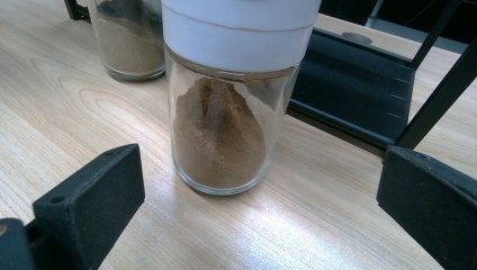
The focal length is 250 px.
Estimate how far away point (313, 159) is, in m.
0.176
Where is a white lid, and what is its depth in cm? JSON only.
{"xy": [245, 36], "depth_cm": 7.6}
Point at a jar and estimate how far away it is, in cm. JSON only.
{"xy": [126, 19], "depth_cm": 18.1}
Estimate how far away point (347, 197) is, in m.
0.154
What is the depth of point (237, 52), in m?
0.080
